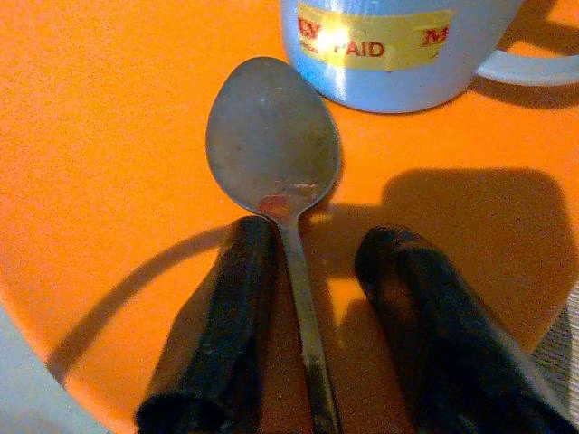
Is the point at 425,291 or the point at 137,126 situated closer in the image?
the point at 425,291

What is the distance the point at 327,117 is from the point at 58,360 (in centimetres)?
10.2

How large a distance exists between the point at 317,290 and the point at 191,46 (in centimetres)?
10.4

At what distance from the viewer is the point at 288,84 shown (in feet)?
0.41

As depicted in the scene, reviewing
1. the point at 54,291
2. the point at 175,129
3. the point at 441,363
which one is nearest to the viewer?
the point at 441,363

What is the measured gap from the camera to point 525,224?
0.11 m

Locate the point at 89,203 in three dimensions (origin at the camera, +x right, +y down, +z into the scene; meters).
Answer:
(-0.061, -0.003, 0.111)

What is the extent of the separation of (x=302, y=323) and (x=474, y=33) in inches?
3.50

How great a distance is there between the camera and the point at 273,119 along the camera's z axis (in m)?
0.12

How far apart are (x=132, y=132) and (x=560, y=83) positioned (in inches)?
5.30

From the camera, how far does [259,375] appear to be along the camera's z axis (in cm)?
6.4

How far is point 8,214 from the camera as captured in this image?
4.25 inches

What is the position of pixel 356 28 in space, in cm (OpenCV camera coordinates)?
(1.8, -4.8, 9.6)

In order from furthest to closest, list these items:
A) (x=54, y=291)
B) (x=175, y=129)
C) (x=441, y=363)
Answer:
(x=175, y=129)
(x=54, y=291)
(x=441, y=363)

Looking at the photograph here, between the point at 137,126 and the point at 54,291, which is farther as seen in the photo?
the point at 137,126

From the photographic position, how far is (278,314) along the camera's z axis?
3.69 inches

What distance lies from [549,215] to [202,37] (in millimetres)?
134

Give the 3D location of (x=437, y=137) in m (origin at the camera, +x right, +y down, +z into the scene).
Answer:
(0.048, -0.024, 0.119)

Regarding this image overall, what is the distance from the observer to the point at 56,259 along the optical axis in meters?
0.10

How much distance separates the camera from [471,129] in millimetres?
120

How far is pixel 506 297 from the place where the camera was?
96 mm

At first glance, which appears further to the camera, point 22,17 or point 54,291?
point 22,17

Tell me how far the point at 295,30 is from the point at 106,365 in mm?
106
